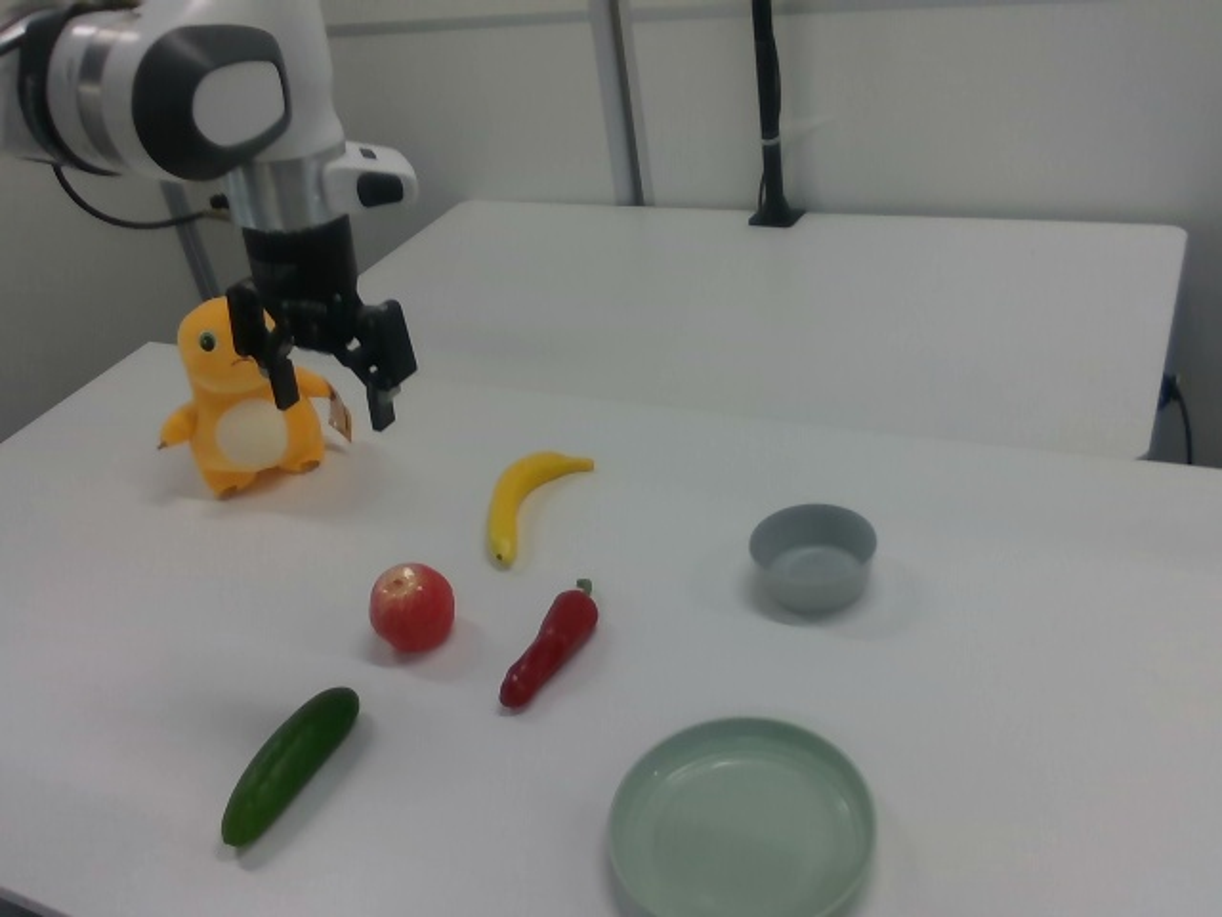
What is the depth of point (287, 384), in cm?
92.6
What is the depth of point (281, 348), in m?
0.889
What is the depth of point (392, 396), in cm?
88.7
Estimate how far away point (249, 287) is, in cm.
88.8
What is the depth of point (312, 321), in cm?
85.1
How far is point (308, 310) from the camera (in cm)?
85.9
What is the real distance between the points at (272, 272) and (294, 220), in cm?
4.8
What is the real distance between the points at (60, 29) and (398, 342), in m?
0.292
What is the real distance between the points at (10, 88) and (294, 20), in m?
0.175
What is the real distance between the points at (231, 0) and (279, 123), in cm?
7.5
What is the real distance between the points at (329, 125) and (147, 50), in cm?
14.6
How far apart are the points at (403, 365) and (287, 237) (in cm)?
12.4
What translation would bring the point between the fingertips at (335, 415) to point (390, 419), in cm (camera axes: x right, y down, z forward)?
4.9, 0.4, -2.8
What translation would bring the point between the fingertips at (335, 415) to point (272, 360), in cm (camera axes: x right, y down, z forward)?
-4.5, -4.2, -1.8
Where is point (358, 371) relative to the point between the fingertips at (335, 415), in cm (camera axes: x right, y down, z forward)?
3.0, -3.1, -5.2
